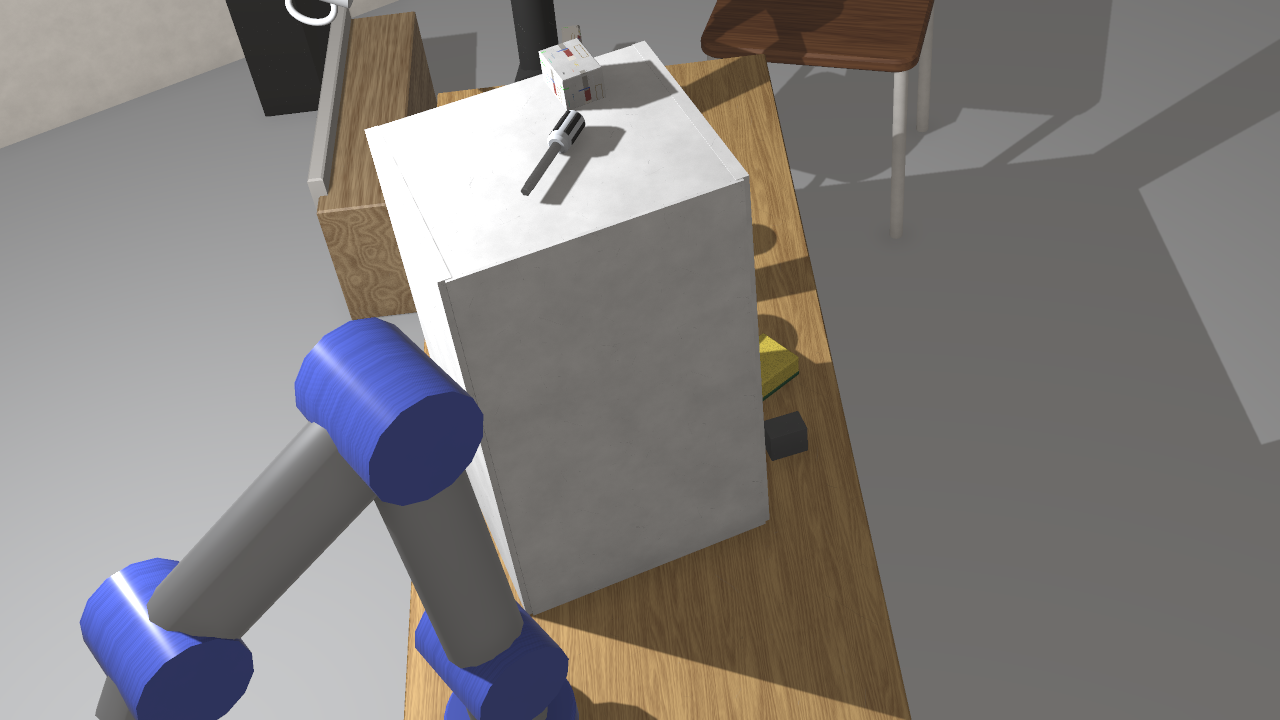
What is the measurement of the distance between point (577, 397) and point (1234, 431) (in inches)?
66.96

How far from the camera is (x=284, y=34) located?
140.51 inches

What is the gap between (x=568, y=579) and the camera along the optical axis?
167.5 centimetres

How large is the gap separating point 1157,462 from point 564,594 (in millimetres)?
1440

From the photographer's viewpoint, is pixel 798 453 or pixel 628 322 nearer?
pixel 628 322

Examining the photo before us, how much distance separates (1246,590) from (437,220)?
171.8 cm

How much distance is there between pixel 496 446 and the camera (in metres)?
1.486

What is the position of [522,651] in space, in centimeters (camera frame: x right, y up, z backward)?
(-11.4, -28.2, -142.4)

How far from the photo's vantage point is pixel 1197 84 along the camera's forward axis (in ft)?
11.329

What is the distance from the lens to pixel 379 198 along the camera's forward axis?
2.966 meters

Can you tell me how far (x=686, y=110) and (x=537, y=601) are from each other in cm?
58.9

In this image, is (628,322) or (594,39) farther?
(594,39)

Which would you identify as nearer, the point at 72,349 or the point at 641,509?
the point at 641,509

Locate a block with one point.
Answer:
[785,436]

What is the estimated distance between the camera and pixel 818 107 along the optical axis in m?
3.537

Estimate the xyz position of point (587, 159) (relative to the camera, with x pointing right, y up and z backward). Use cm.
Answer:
(-5.1, 19.4, -142.6)

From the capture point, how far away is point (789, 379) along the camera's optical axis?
6.252 feet

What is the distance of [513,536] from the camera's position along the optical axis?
5.210 ft
